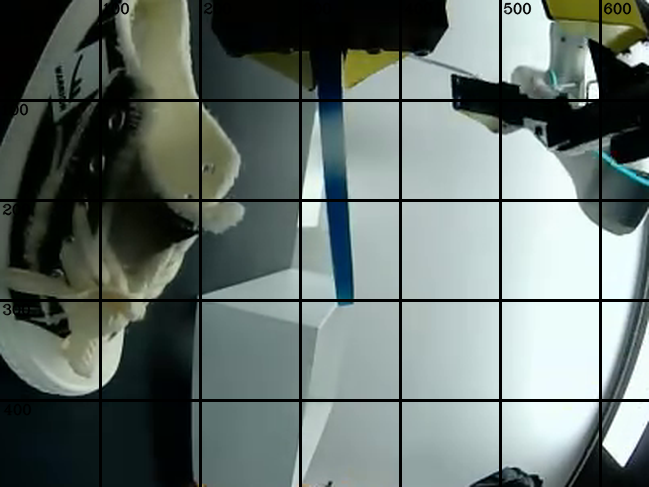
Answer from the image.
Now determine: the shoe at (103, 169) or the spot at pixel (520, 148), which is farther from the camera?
the spot at pixel (520, 148)

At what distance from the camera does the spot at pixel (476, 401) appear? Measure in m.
1.48 meters

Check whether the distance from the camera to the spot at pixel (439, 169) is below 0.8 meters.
no

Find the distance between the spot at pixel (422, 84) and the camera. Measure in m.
1.51 meters

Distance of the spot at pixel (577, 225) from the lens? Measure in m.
1.40 meters

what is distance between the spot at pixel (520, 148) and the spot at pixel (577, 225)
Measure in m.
0.52 meters

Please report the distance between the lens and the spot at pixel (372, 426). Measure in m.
1.54 meters

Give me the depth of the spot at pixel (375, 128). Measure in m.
1.56 meters

